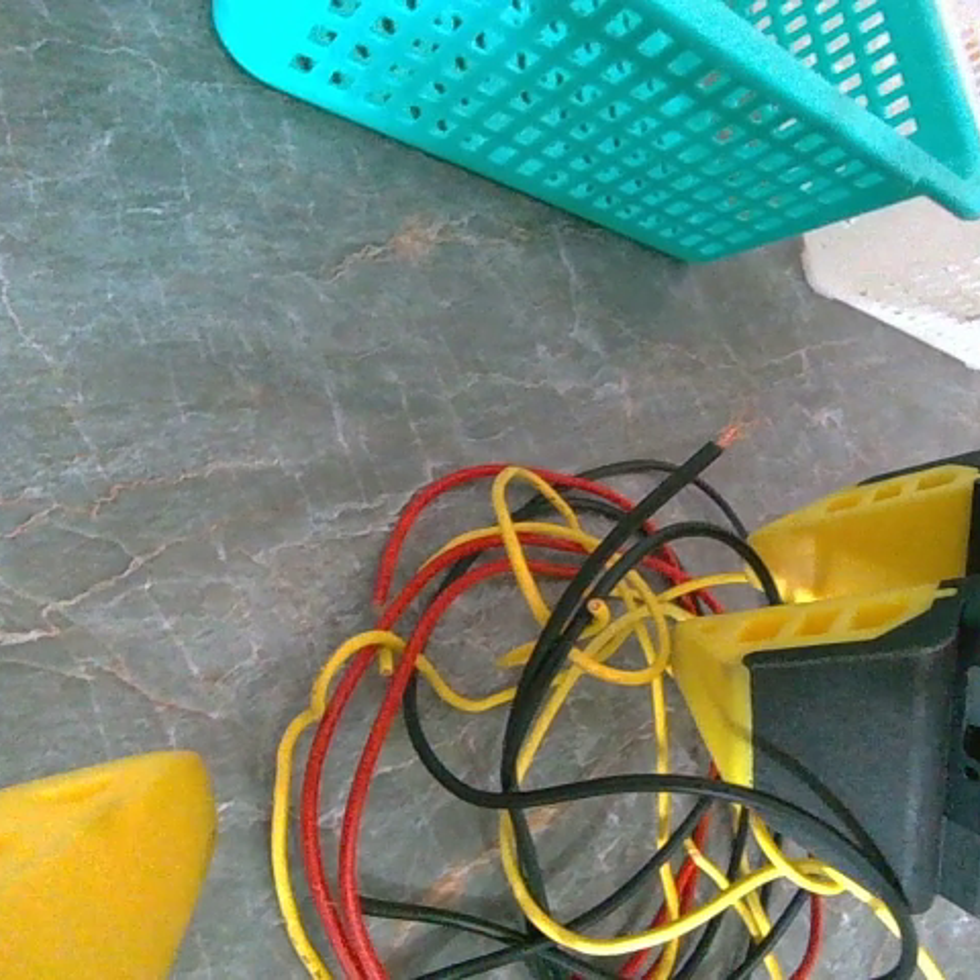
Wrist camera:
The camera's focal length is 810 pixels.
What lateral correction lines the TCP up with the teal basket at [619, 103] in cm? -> Right: 0.5 centimetres
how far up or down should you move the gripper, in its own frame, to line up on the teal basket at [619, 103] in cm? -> Up: 7.3 centimetres
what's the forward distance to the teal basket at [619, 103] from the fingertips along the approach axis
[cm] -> About 18.1 centimetres
